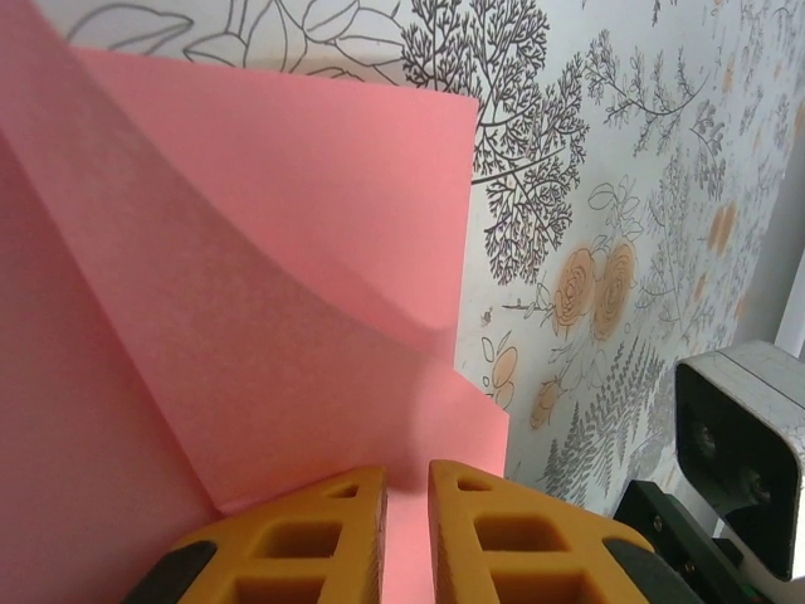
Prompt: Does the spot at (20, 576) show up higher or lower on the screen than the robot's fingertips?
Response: lower

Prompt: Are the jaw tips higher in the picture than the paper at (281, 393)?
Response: no

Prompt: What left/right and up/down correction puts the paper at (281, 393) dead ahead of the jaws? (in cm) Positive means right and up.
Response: (-1.9, 2.8)

